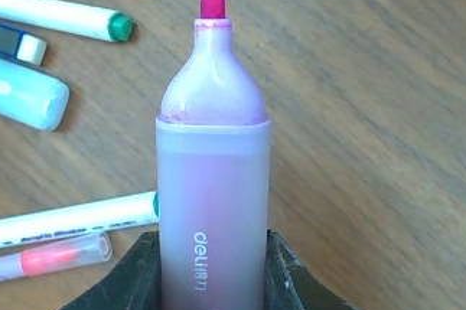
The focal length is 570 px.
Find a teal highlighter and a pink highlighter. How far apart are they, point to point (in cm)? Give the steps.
Teal highlighter: pixel (13, 90), depth ~ 24.6 cm
Pink highlighter: pixel (212, 124), depth ~ 11.3 cm
Offset in the image plane ~ 9.2 cm
Depth offset = 24.6 - 11.3 = 13.3 cm
Total distance = sqrt(offset in the image plane**2 + depth offset**2) = sqrt(9.2**2 + 13.3**2) = 16.2 cm
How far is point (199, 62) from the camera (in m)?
0.112
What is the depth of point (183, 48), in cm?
24.3
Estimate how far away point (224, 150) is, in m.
0.114
